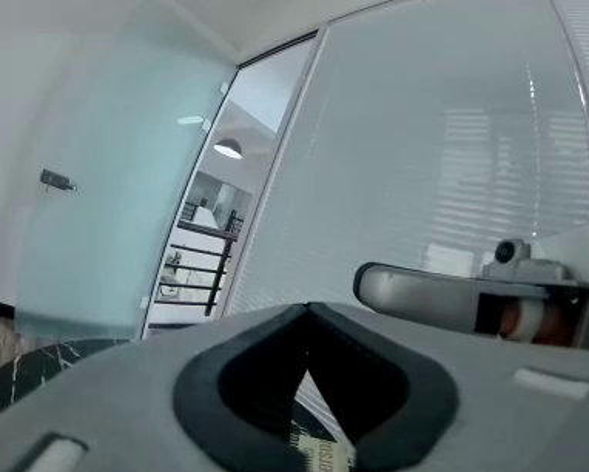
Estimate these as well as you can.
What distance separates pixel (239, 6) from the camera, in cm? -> 144.4
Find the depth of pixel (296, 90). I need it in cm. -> 98.4
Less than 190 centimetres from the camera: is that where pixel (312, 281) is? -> Yes
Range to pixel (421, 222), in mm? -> 568
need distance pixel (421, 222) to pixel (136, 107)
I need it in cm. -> 169.1
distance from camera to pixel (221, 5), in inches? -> 52.5
